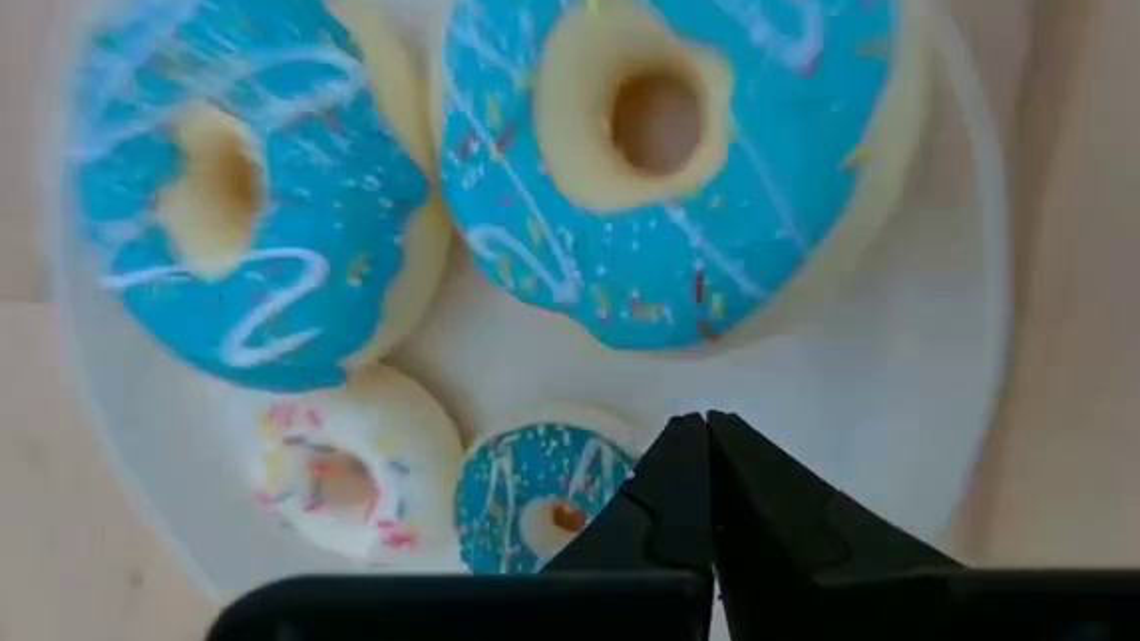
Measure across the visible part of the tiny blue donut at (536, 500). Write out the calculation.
Actual size ≈ 4.1 cm
Opposite edges: (459, 556), (603, 413)
Apparent size = √((603 − 459)² + (556 − 413)²) = 203 px
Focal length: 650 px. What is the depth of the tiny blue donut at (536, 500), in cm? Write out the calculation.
Distance from the camera = focal length × actual size ÷ apparent size = 650 × 4.1 ÷ 203 = 13.1 cm
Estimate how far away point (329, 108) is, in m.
0.102
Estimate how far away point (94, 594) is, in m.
0.203
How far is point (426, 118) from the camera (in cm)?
10.5
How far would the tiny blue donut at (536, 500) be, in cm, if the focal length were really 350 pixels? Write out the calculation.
Distance from the camera = focal length × actual size ÷ apparent size = 350 × 4.1 ÷ 203 = 7.1 cm
